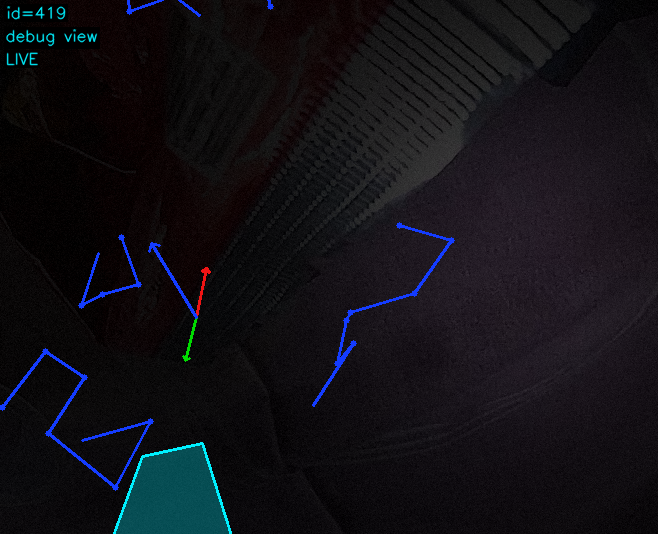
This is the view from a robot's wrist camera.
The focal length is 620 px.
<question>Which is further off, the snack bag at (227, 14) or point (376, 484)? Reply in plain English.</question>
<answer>I'd go with point (376, 484).</answer>
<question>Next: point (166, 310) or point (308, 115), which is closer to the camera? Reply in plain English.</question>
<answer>It's point (308, 115).</answer>
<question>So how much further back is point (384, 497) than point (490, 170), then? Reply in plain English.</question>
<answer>Point (384, 497) is farther by 7 cm.</answer>
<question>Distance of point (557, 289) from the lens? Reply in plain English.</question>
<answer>15 cm.</answer>
